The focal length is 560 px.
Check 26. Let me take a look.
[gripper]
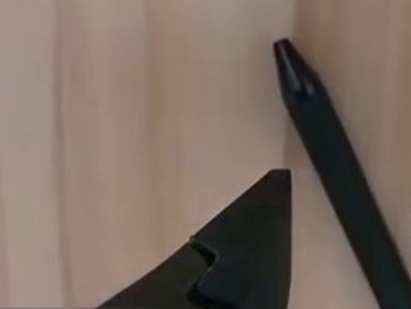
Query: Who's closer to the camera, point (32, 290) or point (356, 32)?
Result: Point (356, 32).
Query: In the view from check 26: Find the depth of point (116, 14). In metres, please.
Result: 0.134 meters.
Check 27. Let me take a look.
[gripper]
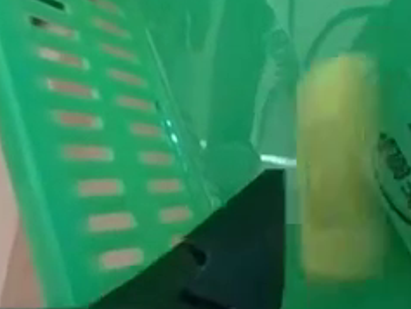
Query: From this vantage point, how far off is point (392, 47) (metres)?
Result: 0.137 meters.
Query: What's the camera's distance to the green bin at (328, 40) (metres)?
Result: 0.142 meters.
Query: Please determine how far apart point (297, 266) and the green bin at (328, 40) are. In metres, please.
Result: 0.057 meters.
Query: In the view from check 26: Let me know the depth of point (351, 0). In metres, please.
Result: 0.122 meters.
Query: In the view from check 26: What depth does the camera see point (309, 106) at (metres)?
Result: 0.127 meters.
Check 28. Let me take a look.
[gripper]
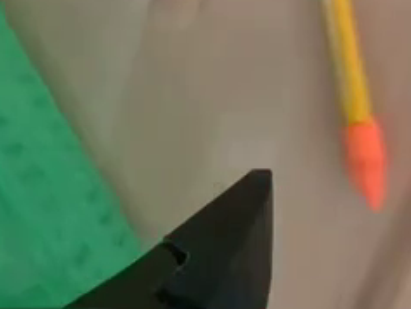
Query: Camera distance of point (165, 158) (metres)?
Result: 0.168 meters.
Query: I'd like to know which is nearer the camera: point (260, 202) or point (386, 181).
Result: Point (260, 202).
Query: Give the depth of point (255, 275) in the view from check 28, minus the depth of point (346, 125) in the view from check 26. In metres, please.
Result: -0.045 meters.
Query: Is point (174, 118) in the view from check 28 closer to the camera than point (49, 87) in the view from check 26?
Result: No.
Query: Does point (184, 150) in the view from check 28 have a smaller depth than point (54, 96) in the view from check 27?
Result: No.
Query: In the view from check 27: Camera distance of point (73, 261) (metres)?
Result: 0.098 meters.
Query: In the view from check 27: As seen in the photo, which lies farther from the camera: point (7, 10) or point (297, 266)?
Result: Point (297, 266).
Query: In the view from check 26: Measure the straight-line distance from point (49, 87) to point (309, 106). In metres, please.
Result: 0.063 meters.
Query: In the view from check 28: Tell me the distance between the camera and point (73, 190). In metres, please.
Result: 0.146 meters.
